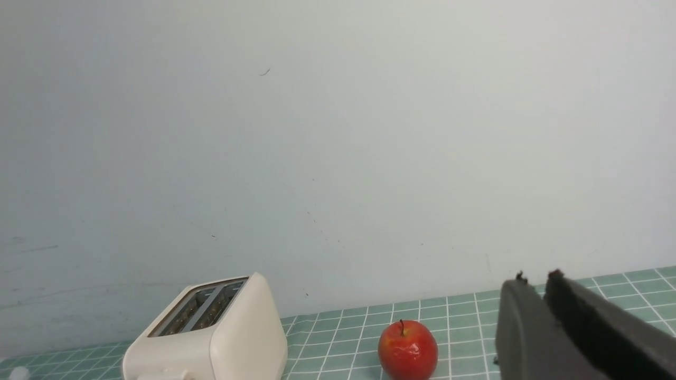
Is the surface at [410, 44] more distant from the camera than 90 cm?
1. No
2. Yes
1. No
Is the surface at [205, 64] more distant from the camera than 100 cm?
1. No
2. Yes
1. No
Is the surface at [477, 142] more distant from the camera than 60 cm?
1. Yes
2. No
1. Yes
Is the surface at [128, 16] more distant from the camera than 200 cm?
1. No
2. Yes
1. No
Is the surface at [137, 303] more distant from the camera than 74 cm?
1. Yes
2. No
1. Yes
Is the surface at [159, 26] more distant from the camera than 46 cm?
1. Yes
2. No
1. Yes
